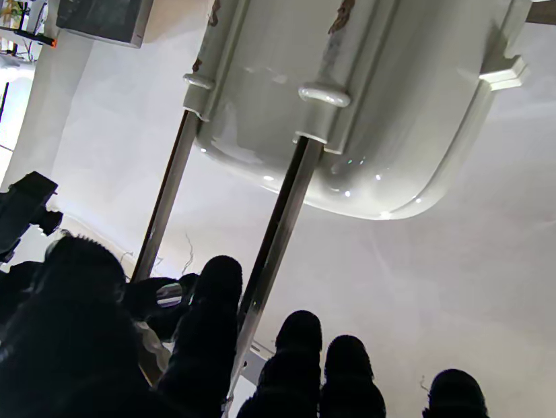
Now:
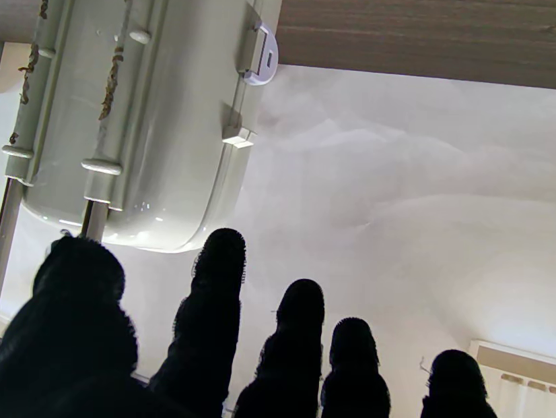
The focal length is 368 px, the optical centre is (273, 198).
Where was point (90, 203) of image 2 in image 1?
[303, 141]
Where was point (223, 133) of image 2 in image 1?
[484, 65]
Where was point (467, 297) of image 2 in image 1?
out of view
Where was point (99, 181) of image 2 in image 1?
[320, 113]
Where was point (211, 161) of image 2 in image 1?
[460, 102]
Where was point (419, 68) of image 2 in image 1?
out of view
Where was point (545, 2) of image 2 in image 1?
out of view
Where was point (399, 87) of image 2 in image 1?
out of view
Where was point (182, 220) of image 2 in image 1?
[408, 177]
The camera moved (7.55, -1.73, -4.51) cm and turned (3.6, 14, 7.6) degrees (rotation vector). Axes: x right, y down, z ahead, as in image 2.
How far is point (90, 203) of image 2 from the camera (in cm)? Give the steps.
Match in image 1: (303, 141)
Lens distortion: small
Without the rotation = (303, 141) rotated by (-3.6, -14, -7.6) degrees = (206, 167)
Shift in x = 206 - 90 = 116 px
Pixels from centre = 206 - 273 = -67 px
Depth = (focal length * move right - pixels from centre * move ahead) / shift = (368 * 7.55 - (-67) * (-4.51)) / 116 = (2778.4 - 302.17) / 116 = 2476.23 / 116 = 21.3 cm
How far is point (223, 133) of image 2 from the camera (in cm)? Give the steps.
Match in image 1: (484, 65)
Lens distortion: small
Without the rotation = (484, 65) rotated by (-3.6, -14, -7.6) degrees = (359, 84)
Shift in x = 359 - 223 = 136 px
Pixels from centre = 359 - 273 = 86 px
Depth = (focal length * move right - pixels from centre * move ahead) / shift = (368 * 7.55 - 86 * (-4.51)) / 136 = (2778.4 - (-387.86)) / 136 = 3166.26 / 136 = 23.3 cm
